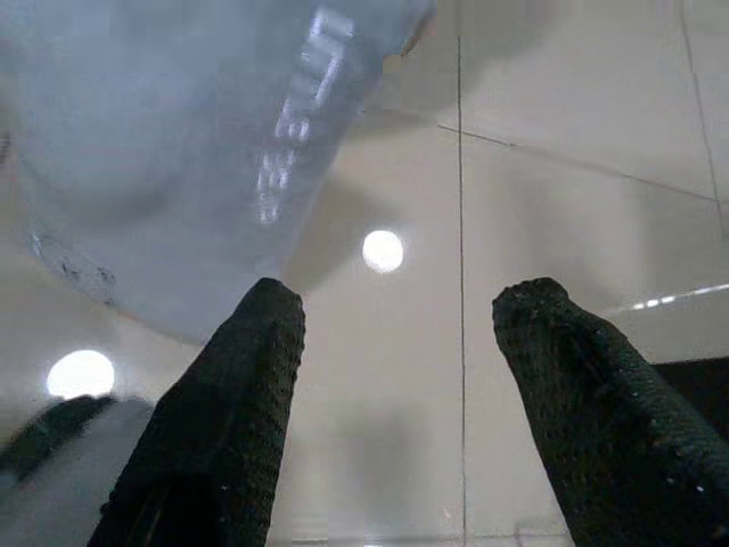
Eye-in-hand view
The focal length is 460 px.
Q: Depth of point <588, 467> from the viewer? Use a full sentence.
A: From where the picture was taken, point <588, 467> is about 0.068m away.
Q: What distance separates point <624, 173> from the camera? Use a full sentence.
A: Point <624, 173> appears at a camera distance of 0.841m.
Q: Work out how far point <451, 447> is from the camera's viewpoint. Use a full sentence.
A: The picture puts point <451, 447> at a depth of 0.598m.
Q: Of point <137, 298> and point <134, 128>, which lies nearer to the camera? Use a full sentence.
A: Of point <134, 128> and point <137, 298>, the one nearer the lens is point <134, 128>.
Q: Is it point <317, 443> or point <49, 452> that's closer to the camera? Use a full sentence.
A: Comparing how far point <317, 443> and point <49, 452> are from the camera, the nearer is point <49, 452>.
